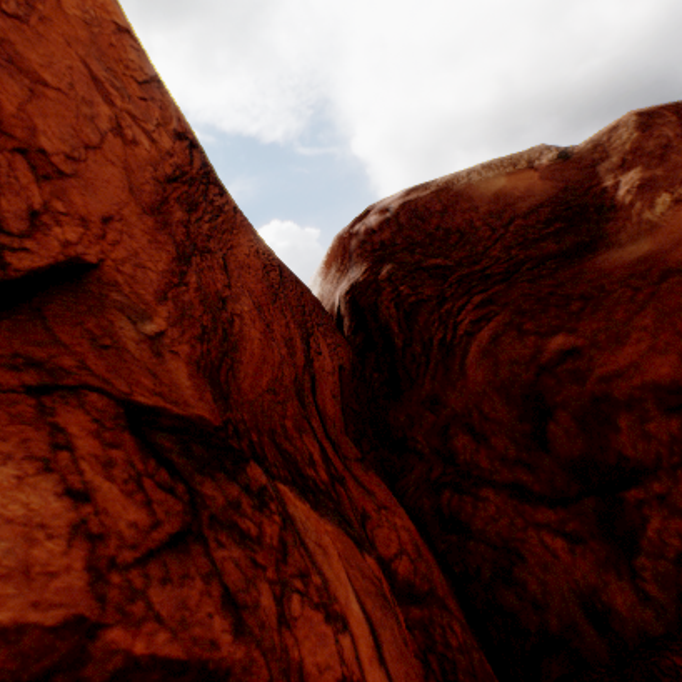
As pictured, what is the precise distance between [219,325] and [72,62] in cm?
419

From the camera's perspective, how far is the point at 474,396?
35.2 ft

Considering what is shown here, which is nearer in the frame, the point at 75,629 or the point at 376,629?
the point at 75,629

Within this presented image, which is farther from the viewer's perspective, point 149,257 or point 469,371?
point 469,371

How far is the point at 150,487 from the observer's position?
3704mm

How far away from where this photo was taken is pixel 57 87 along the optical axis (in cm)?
620

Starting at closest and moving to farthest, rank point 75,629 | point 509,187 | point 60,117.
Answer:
1. point 75,629
2. point 60,117
3. point 509,187

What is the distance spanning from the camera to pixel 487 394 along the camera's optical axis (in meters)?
10.5

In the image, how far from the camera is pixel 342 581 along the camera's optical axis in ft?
16.1

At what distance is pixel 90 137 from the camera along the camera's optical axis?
6565 mm

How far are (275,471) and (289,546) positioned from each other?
959 mm

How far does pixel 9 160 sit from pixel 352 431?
794cm

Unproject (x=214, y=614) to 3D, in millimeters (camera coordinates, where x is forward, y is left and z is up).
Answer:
(3323, 780, -1627)

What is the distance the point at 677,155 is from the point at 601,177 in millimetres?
1347

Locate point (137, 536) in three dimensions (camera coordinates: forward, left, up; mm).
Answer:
(3284, 1255, -1177)

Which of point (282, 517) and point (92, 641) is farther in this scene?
point (282, 517)

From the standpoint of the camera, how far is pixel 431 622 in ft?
25.7

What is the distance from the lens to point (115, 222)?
6.29 meters

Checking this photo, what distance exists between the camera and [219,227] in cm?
898

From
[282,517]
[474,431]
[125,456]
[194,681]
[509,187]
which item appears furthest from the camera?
[509,187]

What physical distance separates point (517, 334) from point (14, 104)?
8.96 meters

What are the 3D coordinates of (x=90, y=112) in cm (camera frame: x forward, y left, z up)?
(665, 337, 308)

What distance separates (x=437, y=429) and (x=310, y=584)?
7.00 metres
